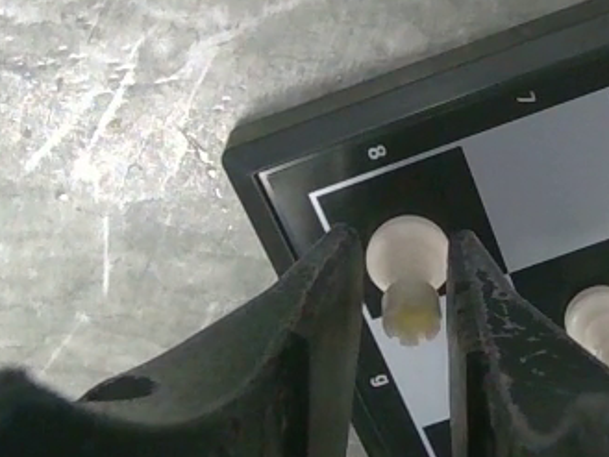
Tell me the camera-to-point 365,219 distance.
Around 16.7 centimetres.
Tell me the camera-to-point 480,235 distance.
Around 16.6 centimetres.
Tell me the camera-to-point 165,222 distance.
Around 19.0 centimetres.
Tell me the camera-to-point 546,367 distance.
Around 8.2 centimetres.
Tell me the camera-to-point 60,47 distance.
Around 17.4 centimetres.
